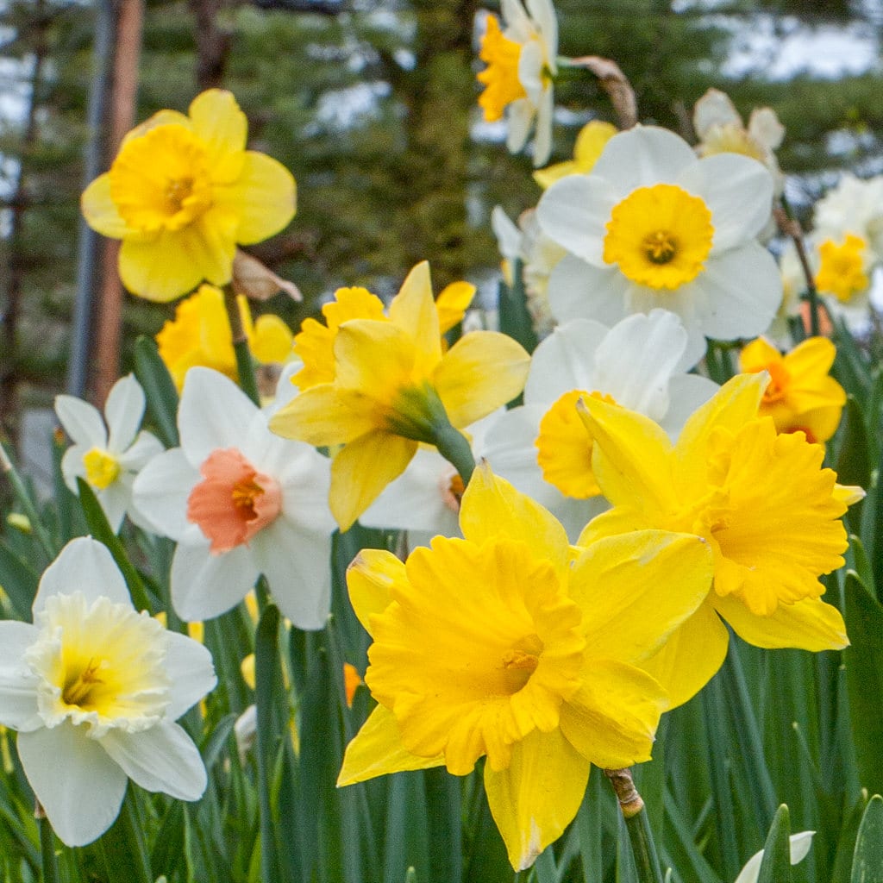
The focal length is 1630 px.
The yellow petal at x=639, y=591 to the yellow daffodil facing camera at x=518, y=656, how far (cm)?
3.1 centimeters
Tell me the actual length of the yellow daffodil facing camera at x=518, y=656. I need it in cm.
9.5 centimeters
how wide would u say the yellow petal at x=639, y=591 is
I need it in cm.
3.4 centimeters
i wonder if the flower center at x=99, y=664 is wider than 2 centimeters
Answer yes or no.
Yes
